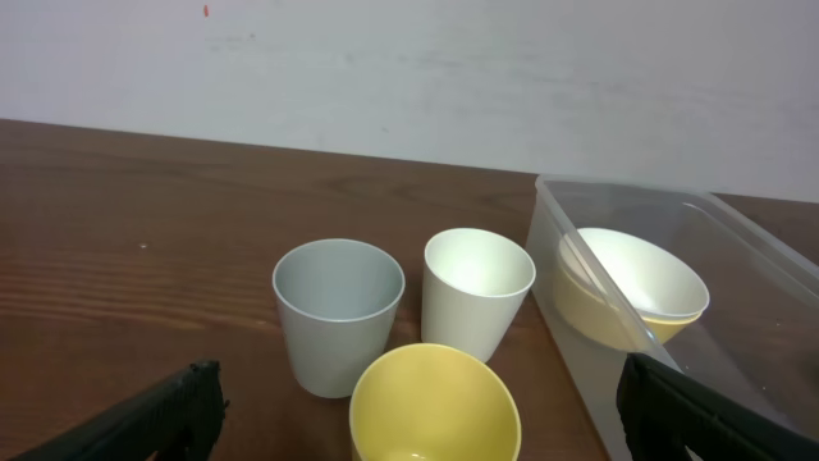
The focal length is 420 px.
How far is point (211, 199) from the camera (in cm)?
45.5
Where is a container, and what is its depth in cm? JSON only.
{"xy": [746, 350], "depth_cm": 34.4}
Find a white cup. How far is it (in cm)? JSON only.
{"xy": [479, 270], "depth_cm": 32.2}
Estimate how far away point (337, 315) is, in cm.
30.6
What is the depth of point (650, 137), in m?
0.599
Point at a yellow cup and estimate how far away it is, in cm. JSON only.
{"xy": [433, 410], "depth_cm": 22.6}
